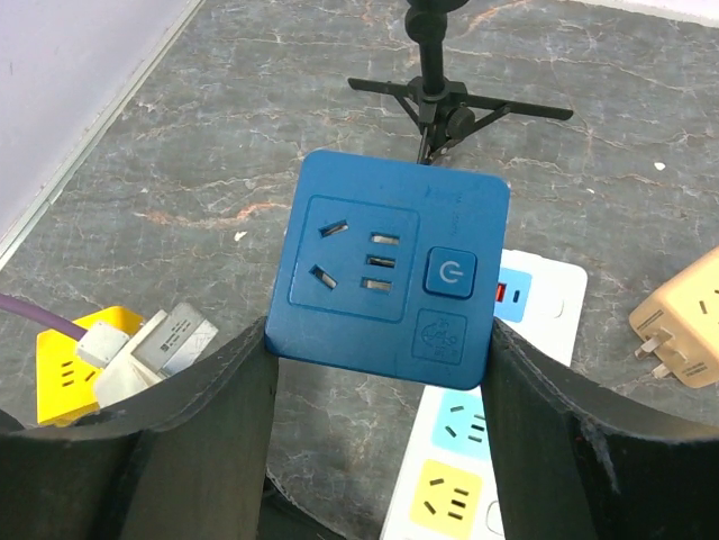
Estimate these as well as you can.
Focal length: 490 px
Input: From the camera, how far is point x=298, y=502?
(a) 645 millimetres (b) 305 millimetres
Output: (b) 305 millimetres
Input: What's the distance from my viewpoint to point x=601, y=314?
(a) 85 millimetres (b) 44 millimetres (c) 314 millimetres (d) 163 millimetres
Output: (c) 314 millimetres
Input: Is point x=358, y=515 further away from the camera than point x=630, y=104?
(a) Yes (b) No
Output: (b) No
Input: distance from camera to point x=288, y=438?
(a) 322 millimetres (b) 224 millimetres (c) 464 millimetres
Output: (a) 322 millimetres
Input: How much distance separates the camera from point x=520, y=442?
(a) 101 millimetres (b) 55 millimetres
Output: (a) 101 millimetres
